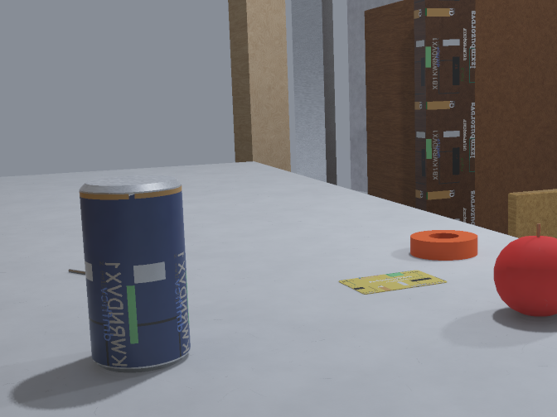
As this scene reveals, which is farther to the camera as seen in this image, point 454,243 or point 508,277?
point 454,243

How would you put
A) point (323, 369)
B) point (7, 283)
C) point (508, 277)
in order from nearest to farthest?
point (323, 369) → point (508, 277) → point (7, 283)

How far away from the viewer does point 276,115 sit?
220.3 centimetres

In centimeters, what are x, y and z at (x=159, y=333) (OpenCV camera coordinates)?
(-7.6, 8.1, 49.6)

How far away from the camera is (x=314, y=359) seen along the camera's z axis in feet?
1.67

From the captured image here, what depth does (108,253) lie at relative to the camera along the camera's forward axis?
19.06 inches

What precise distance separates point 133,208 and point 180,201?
3.7 centimetres

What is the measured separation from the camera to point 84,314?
2.087 feet

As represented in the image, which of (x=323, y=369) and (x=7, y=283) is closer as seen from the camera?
(x=323, y=369)

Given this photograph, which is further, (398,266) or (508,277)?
(398,266)

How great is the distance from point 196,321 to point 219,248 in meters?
0.28

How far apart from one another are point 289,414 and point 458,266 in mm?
375

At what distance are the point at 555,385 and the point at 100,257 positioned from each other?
0.29m

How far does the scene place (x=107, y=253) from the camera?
1.590ft

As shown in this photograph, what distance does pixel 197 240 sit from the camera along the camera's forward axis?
94.1 cm

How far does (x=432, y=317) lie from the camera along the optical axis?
1.941 ft

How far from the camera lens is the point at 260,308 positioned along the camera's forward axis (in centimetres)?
63.5

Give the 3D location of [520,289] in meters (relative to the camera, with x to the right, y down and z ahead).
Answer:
(0.178, 0.060, 0.562)

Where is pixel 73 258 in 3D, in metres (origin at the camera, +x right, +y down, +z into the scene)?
(-0.228, 0.056, 0.861)

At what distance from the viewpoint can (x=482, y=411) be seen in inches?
16.43

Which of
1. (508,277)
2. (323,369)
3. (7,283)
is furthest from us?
(7,283)

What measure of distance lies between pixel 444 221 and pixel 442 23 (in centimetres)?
191.0

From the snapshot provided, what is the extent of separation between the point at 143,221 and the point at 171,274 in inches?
1.62
